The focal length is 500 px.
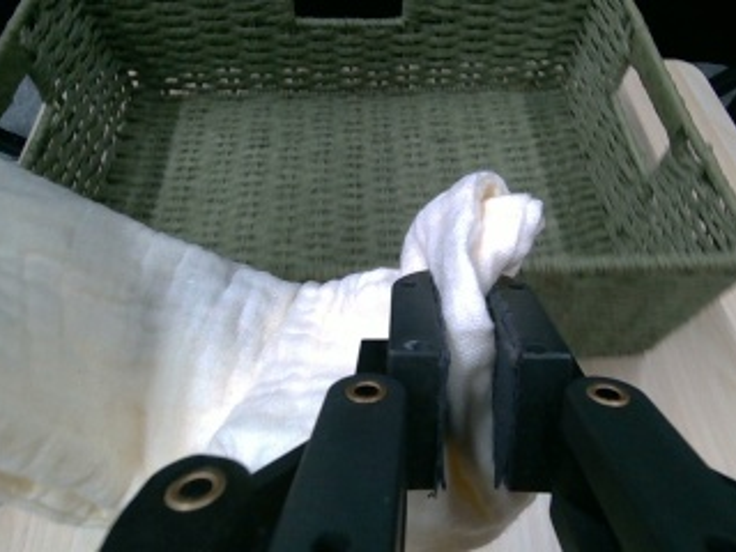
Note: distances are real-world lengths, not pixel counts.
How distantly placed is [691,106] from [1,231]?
0.51 m

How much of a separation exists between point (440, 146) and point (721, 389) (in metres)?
0.26

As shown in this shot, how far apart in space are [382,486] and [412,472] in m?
0.02

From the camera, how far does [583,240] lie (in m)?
0.35

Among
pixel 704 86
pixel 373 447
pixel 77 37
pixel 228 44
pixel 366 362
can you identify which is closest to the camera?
pixel 373 447

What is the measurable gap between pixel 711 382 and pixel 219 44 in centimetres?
42.2

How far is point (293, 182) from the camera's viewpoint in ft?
1.25

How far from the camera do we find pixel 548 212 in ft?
1.19

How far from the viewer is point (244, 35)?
1.263 ft

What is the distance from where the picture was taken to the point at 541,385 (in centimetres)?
7.1

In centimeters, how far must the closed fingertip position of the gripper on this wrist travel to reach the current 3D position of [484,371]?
2.8

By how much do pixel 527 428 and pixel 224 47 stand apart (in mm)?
400

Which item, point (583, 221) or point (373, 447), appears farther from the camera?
point (583, 221)

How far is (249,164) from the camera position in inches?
15.48

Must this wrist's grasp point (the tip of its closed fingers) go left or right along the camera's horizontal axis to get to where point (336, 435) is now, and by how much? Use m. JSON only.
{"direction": "left", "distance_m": 0.021}

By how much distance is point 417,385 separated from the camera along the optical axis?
0.239 feet

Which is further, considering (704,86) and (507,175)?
(704,86)

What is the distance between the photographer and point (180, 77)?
41.8 cm

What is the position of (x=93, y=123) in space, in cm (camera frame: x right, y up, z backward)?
(-19.6, 11.0, -37.2)

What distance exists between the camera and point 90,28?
0.37 meters

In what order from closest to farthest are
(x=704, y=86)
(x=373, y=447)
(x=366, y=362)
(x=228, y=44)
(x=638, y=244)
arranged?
(x=373, y=447) → (x=366, y=362) → (x=638, y=244) → (x=228, y=44) → (x=704, y=86)

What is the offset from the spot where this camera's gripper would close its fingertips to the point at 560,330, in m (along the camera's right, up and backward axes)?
(0.085, -0.020, -0.149)

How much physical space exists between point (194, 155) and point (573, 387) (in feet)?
1.26

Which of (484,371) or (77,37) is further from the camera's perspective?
(77,37)

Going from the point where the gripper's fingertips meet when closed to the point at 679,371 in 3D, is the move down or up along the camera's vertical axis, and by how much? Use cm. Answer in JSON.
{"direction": "down", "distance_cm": 5.2}

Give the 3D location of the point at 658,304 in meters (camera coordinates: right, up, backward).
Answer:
(0.146, -0.014, -0.240)

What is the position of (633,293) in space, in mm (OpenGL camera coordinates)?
(126, -8, -227)
